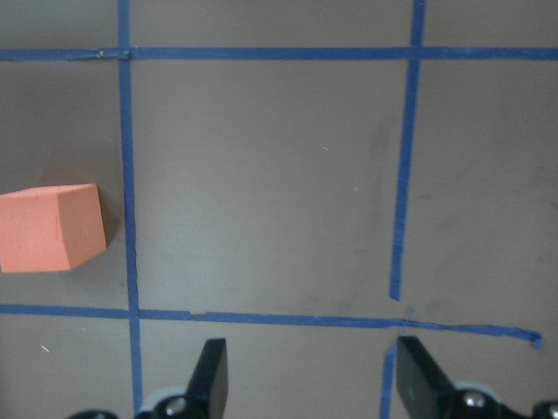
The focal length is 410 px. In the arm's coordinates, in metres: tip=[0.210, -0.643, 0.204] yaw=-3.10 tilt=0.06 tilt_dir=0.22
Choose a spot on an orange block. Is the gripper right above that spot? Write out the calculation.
Orange block: pixel (51, 224)
Spot straight below the gripper: (309, 248)
Error right in the image ≈ -0.199 m
Error up in the image ≈ 0.034 m
Image right, in the arm's axes = (cos(yaw), sin(yaw)) = (cos(-3.10), sin(-3.10)) = (-0.999, -0.042)
Image up, in the arm's axes = (-sin(yaw), cos(yaw)) = (0.042, -0.999)
Move = error right * image right + error up * image up = -0.199 * (-0.999, -0.042) + 0.034 * (0.042, -0.999) = (0.200, -0.026) m
New position = tip + move = (0.210, -0.643) + (0.200, -0.026) = (0.410, -0.669) m
Length of the move = sqrt(0.200^2 + (-0.026)^2) = 0.202 m
Lined up (within 0.02 m)? 0.202 >= 0.02, so no
